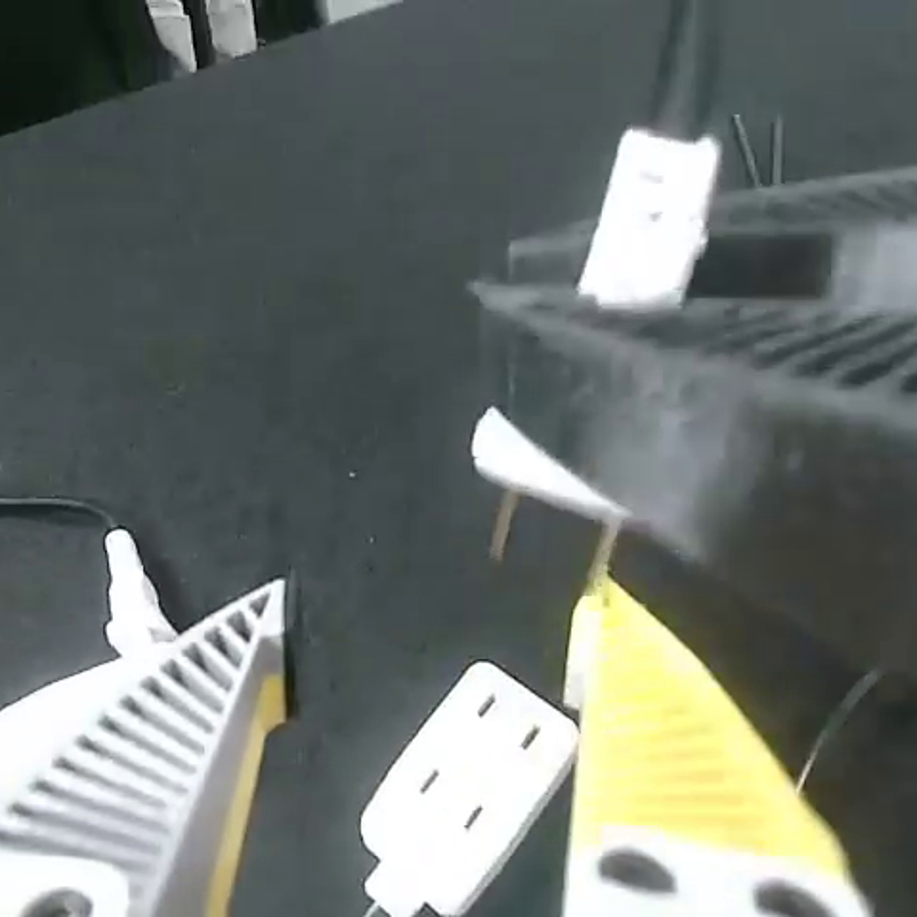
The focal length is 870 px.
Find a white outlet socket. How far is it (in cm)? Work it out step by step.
Pixel: (472, 786)
Endpoints: (398, 760), (518, 845)
Size in pixels = √((518 − 398)² + (845 − 760)²) = 147 px
Real size ≈ 3.2 cm
Distance from the camera = focal length × real size ÷ size in pixels = 870 × 3.2 ÷ 147 = 18.9 cm
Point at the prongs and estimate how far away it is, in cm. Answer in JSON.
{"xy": [503, 522], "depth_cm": 25.5}
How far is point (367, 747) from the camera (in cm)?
22.3
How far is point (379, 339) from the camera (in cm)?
30.3
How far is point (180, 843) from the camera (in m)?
0.079
